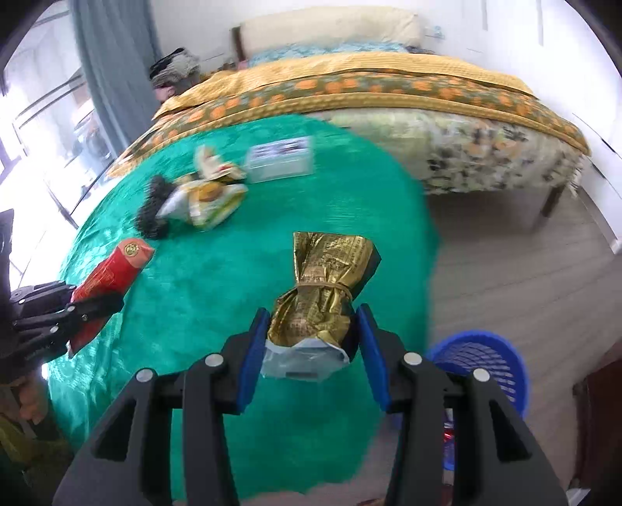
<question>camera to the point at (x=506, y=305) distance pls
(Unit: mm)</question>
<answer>The depth is 584 mm.</answer>
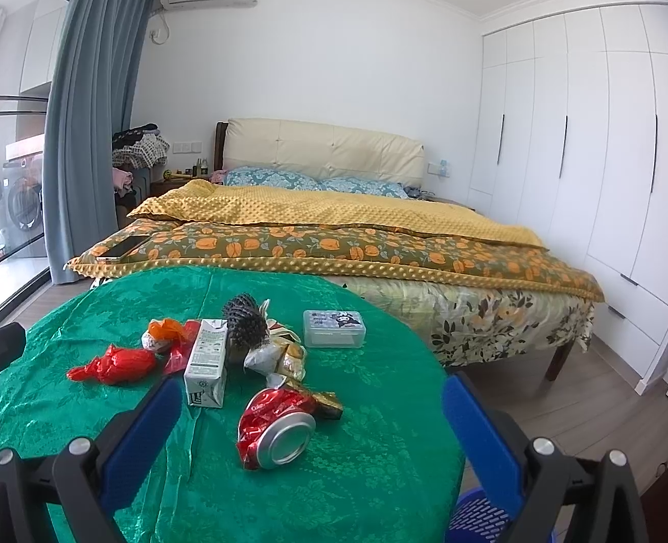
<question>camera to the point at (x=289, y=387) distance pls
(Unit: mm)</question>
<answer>The depth is 308 mm.</answer>
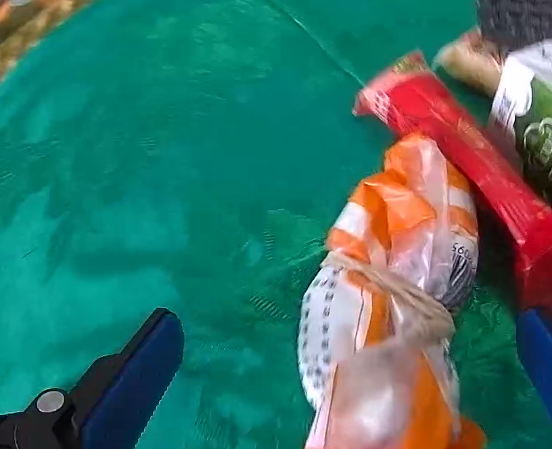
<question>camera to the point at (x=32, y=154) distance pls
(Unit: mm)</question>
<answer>The depth is 198 mm.</answer>
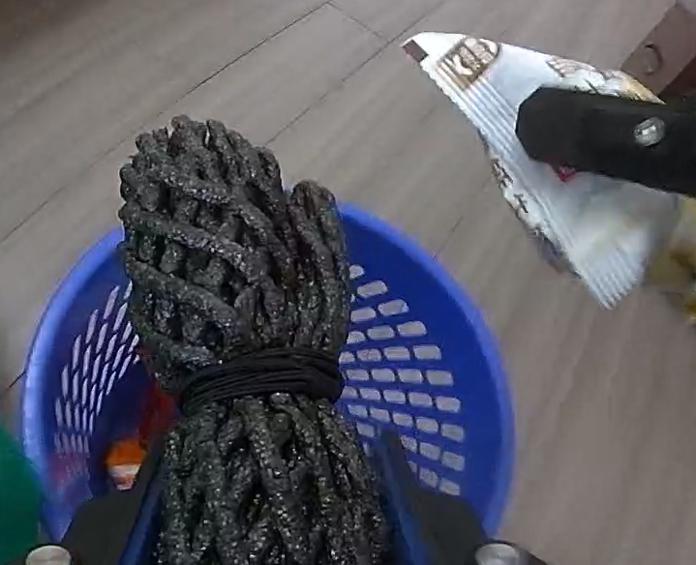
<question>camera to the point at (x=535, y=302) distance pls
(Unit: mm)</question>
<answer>The depth is 724 mm.</answer>
